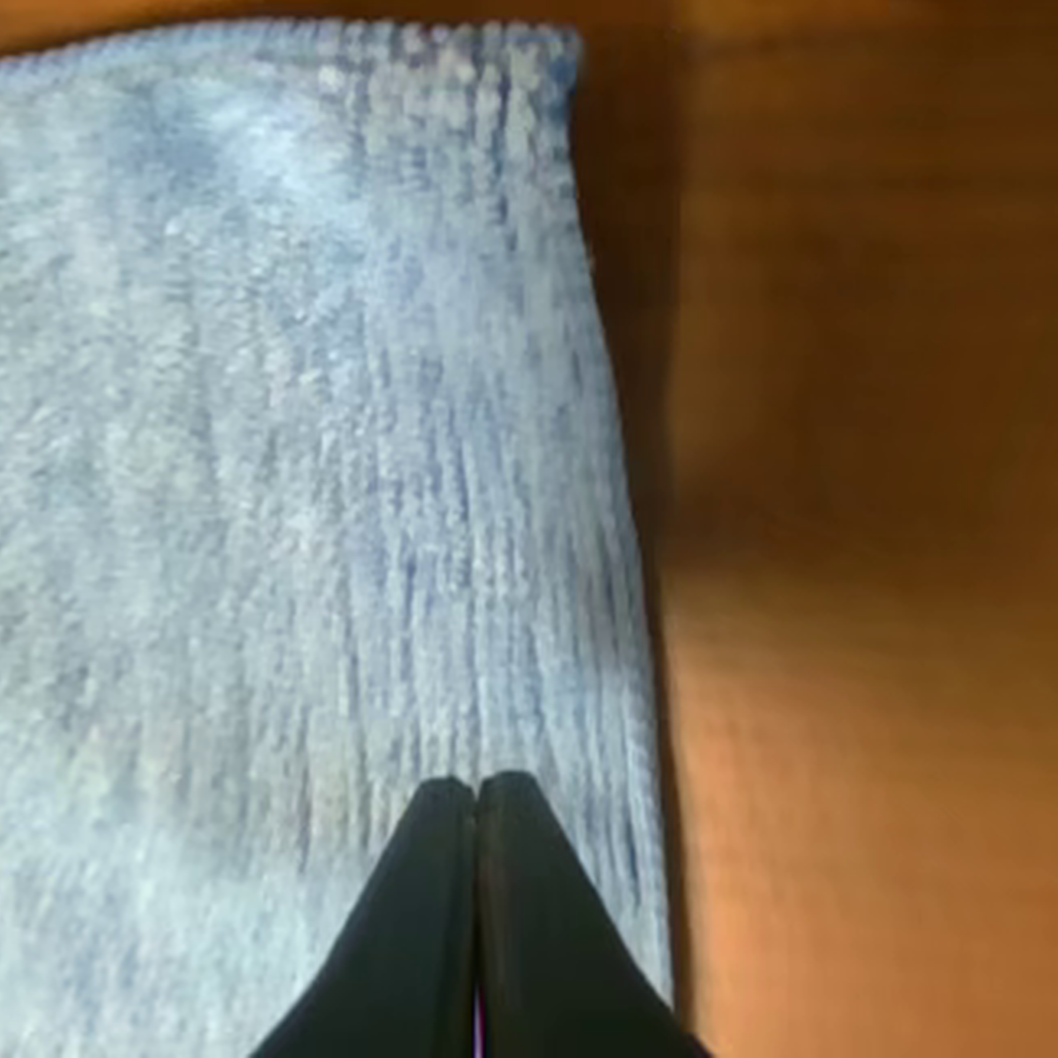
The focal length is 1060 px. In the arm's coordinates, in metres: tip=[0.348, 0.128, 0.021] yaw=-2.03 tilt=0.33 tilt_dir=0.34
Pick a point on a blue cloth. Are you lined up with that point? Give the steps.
Blue cloth: pixel (34, 519)
Going straight down, the gripper lands at: (508, 748)
Offset right in the picture ≈ -0.058 m
Offset up in the picture ≈ 0.021 m
Picture right, in the arm's axes = (cos(yaw), sin(yaw)) = (cos(-2.03), sin(-2.03)) = (-0.443, -0.896)
Picture up, in the arm's axes = (-sin(yaw), cos(yaw)) = (0.896, -0.443)
Move = offset right × picture right + offset up × picture up = -0.058 × (-0.443, -0.896) + 0.021 × (0.896, -0.443) = (0.045, 0.043) m
Goal = tip + move = (0.348, 0.128) + (0.045, 0.043) = (0.393, 0.171) m
Length of the move = √(0.045² + 0.043²) = 0.062 m
Lined up (within 0.02 m)? 0.062 ≥ 0.02, so no
